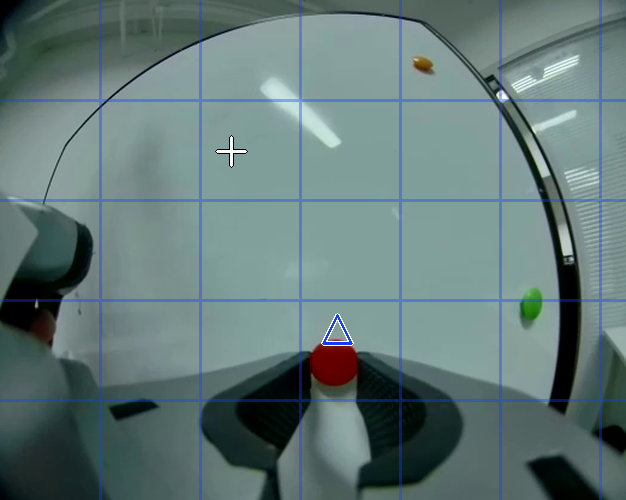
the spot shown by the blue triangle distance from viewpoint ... 11.2 centimeters
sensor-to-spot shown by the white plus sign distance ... 14.9 centimeters
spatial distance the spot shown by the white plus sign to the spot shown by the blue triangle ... 17.2 centimeters
